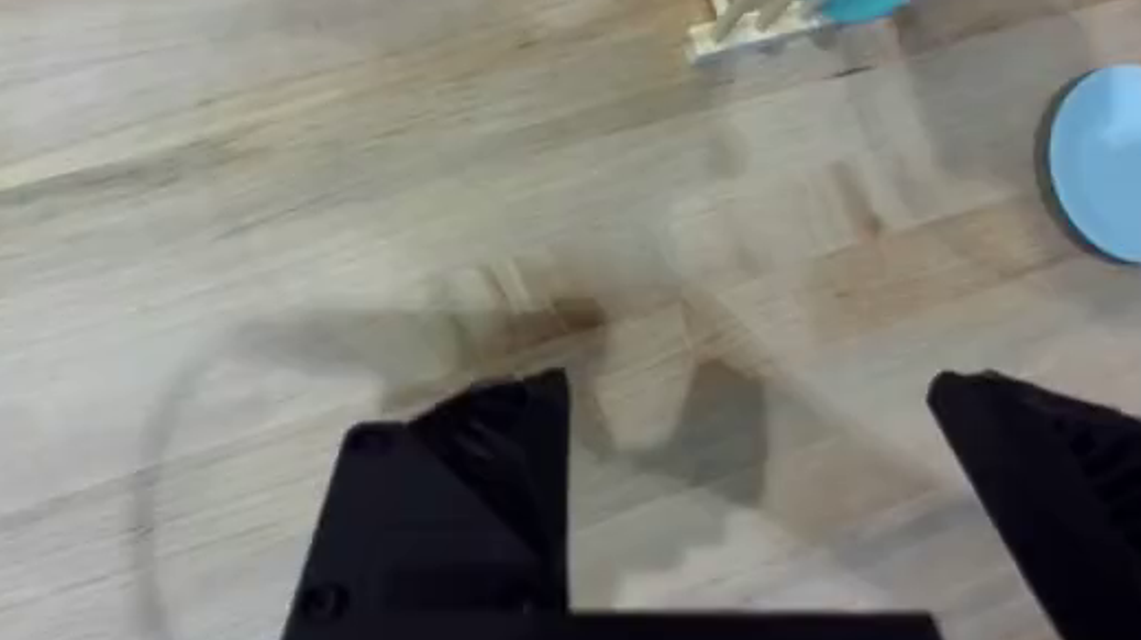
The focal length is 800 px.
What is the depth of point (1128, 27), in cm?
47.2
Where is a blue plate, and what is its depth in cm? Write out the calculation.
Pixel: (1135, 144)
Endpoints: (1136, 67), (1136, 262)
Size in the image = 262 - 67 = 195 px
Real size ≈ 11.4 cm
Depth = focal length * real size / size in the image = 800 * 11.4 / 195 = 46.8 cm
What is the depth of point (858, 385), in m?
0.42
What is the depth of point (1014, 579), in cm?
42.9
